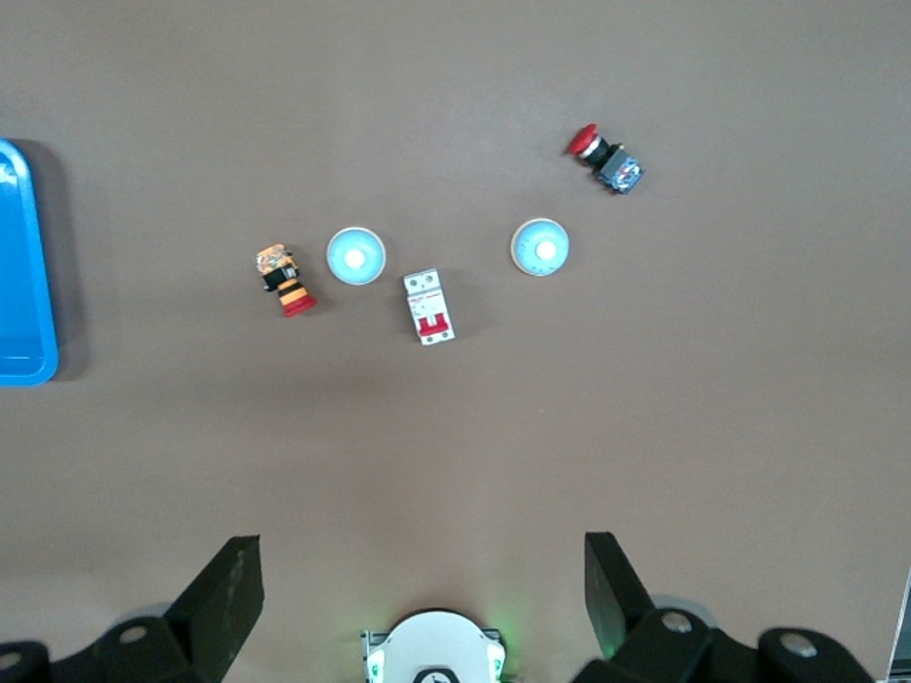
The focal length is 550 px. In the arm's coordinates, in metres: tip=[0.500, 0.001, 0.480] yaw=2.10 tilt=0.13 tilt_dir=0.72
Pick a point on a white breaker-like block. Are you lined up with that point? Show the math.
White breaker-like block: at (432, 319)
Where the gripper would land: (433, 303)
Gap right in the picture ≈ -0.002 m
Gap up in the picture ≈ -0.016 m
Picture right, in the arm's axes = (cos(yaw), sin(yaw)) = (cos(2.10), sin(2.10)) = (-0.505, 0.863)
Picture up, in the arm's axes = (-sin(yaw), cos(yaw)) = (-0.863, -0.505)
Move = gap right * picture right + gap up * picture up = -0.002 * (-0.505, 0.863) + (-0.016) * (-0.863, -0.505) = (0.015, 0.006) m
Target = tip + move = (0.500, 0.001) + (0.015, 0.006) = (0.515, 0.007) m
Distance to move = sqrt(0.015^2 + 0.006^2) = 0.016 m
Lined up (within 0.02 m)? 0.016 < 0.02, so yes
